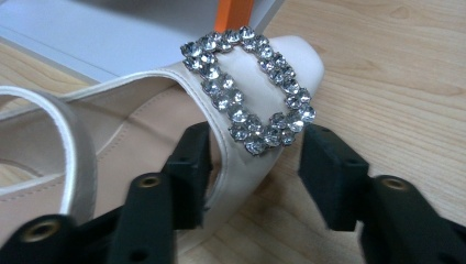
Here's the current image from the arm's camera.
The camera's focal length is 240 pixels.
breadth of the rhinestone buckle ... 5.2 centimetres
far object the sandal vs the rhinestone buckle ... The sandal
spatial distance the rhinestone buckle at column 261, row 135 to the sandal at column 136, row 111 ... 7.9 centimetres
